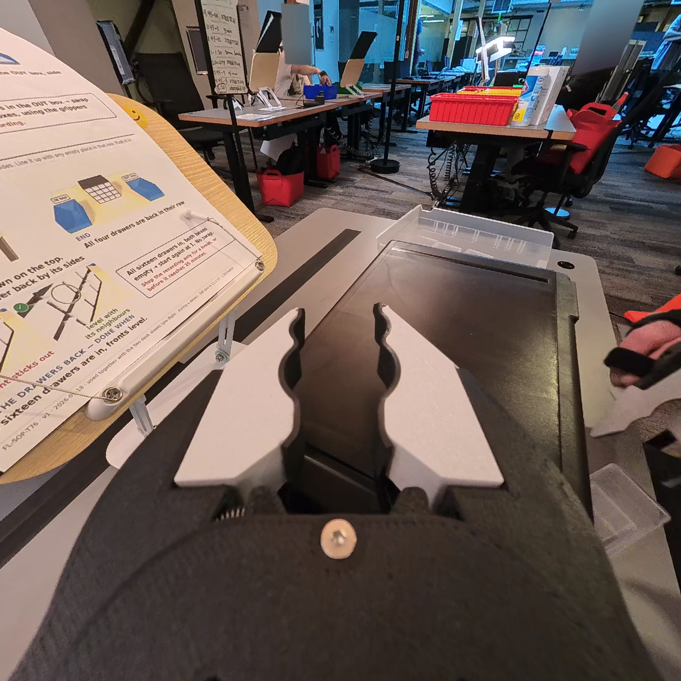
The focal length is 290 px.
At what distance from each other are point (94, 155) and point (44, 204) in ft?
0.24

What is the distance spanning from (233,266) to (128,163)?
13.3cm

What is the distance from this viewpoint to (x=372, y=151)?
412.3 cm

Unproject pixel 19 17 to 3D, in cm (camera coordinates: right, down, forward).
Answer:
(-307.5, -309.5, 273.8)

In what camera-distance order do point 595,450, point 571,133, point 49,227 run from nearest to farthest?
point 49,227 → point 595,450 → point 571,133

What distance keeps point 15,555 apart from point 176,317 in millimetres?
286

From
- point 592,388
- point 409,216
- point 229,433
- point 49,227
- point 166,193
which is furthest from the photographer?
point 409,216

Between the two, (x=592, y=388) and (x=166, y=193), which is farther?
(x=592, y=388)

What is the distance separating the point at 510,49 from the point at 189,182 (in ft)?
12.78

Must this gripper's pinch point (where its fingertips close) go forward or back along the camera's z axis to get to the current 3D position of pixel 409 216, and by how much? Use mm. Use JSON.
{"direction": "forward", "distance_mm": 478}

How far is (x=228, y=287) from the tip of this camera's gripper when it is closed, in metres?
0.19

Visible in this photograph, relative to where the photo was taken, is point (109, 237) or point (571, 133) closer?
point (109, 237)

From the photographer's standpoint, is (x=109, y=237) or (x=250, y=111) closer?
(x=109, y=237)

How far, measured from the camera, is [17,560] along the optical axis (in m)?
0.28

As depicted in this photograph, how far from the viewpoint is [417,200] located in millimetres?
2880

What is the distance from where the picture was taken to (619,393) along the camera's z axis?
0.30m

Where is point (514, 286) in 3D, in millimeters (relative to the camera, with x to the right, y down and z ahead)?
(140, -44, 230)

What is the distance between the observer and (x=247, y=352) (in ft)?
0.33

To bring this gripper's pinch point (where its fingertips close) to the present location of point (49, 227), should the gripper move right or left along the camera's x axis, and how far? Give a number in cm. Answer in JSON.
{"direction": "left", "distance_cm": 22.7}

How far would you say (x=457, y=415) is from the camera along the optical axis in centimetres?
7.7

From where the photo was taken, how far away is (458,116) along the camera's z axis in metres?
1.50

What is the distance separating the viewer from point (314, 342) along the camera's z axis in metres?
0.18

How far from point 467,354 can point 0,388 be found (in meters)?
0.29

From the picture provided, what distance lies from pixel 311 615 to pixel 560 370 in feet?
0.60

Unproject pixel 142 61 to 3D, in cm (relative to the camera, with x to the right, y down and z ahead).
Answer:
(-169.5, -238.6, 244.1)

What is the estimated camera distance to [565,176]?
180.8 cm

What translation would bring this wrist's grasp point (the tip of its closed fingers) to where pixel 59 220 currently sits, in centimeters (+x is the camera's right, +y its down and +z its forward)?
(-22.5, -8.0, 7.7)
